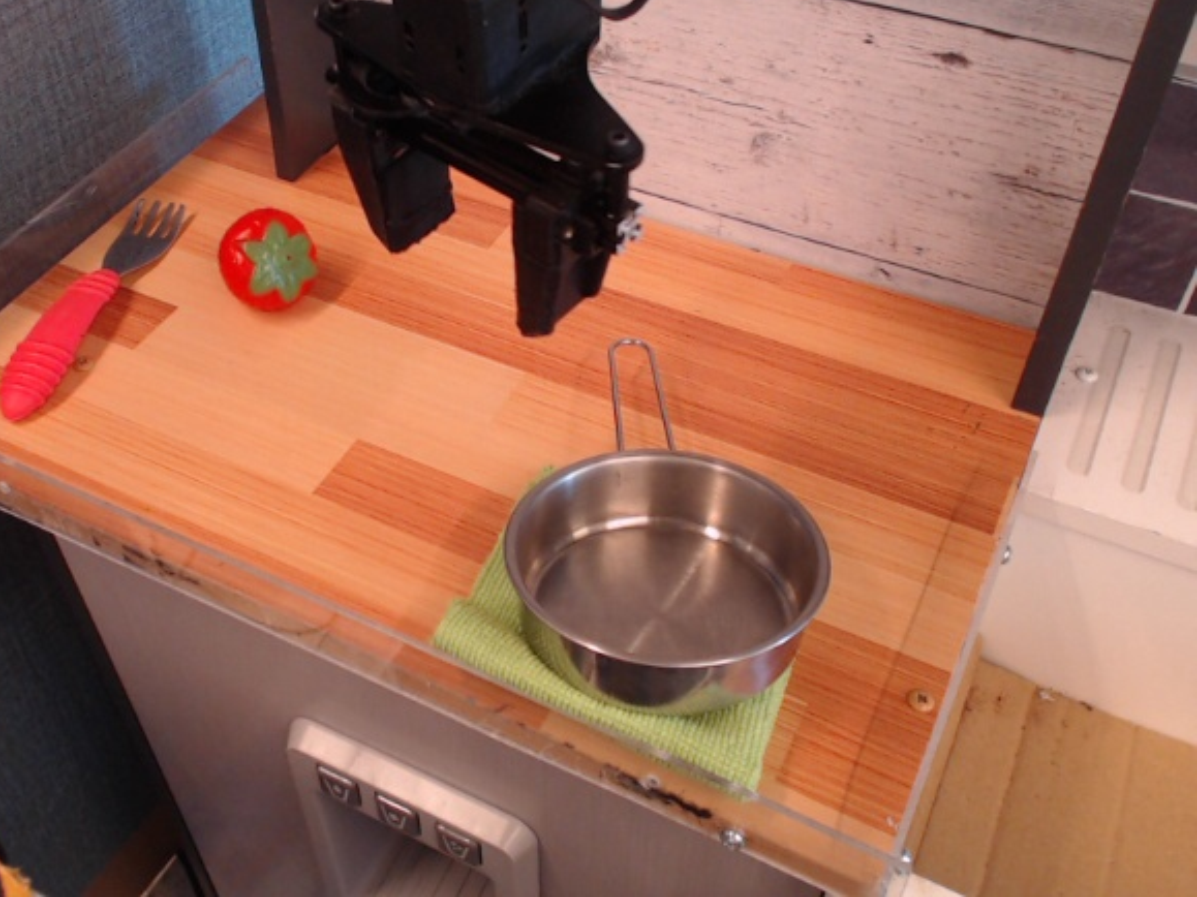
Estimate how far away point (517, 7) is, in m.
0.285
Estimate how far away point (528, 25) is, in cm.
29.1
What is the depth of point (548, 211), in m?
0.296
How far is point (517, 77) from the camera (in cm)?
29.8
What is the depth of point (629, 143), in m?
0.287
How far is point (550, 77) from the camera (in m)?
0.305
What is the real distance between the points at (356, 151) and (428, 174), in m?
0.027
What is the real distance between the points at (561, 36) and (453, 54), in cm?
3.1
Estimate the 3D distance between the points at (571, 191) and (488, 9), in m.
0.046
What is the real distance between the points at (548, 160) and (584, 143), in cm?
2.6
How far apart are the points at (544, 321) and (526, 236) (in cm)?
2.8
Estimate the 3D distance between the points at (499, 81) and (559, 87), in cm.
1.7
